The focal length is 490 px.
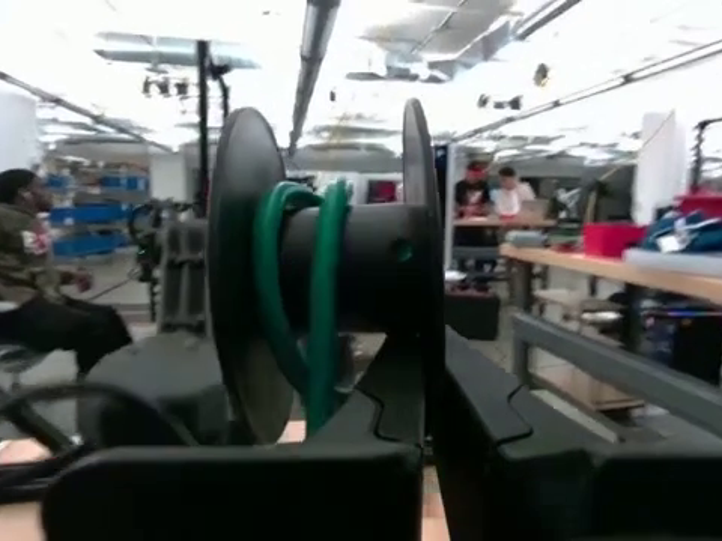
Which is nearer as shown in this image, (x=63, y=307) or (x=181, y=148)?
(x=63, y=307)

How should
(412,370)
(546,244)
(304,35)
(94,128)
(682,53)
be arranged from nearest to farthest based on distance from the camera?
(412,370) < (546,244) < (304,35) < (682,53) < (94,128)

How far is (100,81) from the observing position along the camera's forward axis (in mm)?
4994

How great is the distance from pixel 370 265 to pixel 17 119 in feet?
19.210

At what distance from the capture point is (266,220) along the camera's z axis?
10.6cm

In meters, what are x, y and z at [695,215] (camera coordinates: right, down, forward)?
(0.965, -0.158, 1.375)

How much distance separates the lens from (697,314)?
291.9 cm

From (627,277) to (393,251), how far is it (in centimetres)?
150.7

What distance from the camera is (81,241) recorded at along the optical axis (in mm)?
4996

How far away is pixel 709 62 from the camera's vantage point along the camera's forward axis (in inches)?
160.76

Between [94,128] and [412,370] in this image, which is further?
[94,128]

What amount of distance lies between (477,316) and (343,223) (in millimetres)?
4188

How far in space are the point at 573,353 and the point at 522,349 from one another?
363 mm

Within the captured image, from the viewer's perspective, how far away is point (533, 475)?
0.050 metres

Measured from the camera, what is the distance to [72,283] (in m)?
2.932

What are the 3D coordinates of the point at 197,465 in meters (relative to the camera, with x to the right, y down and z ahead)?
(-0.012, 0.014, 0.035)

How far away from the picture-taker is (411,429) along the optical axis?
62 millimetres

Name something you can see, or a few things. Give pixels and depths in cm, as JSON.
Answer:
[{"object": "black spool", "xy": [373, 268], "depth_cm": 10.1}]
